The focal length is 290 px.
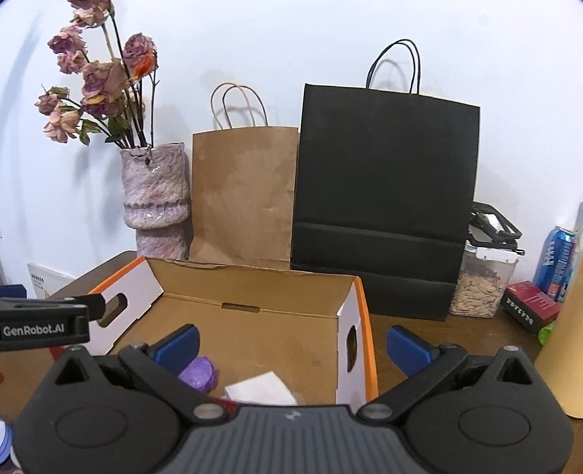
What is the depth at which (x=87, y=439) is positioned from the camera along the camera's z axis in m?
0.04

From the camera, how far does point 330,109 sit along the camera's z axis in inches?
14.45

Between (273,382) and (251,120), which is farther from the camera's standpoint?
(251,120)

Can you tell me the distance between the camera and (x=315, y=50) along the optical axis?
1.414 feet

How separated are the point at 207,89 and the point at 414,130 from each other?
0.39 m

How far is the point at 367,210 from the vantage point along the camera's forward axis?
389mm

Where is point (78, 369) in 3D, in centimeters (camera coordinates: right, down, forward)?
(-6.7, 3.9, 6.4)

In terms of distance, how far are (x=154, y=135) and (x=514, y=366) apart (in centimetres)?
66.4

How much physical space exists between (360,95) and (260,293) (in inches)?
12.43

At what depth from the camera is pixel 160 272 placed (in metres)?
0.42

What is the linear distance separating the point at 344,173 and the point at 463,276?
0.792ft

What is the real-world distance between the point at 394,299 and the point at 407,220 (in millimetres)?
121

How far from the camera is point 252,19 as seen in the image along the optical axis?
0.43 meters

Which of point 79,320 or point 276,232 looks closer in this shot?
point 79,320

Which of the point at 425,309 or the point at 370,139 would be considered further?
the point at 425,309

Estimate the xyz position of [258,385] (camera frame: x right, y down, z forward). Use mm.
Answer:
(-36, 157, 275)

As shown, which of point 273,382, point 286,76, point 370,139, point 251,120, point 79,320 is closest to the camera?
point 79,320

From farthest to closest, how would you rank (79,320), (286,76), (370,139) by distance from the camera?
(286,76) > (370,139) > (79,320)

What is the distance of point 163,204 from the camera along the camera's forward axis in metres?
0.47

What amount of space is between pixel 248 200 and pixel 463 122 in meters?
0.35

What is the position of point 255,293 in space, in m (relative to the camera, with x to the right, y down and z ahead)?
(-0.053, 0.082, 0.410)

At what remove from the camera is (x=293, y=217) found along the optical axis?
0.46 meters

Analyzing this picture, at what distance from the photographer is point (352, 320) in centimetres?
32.4
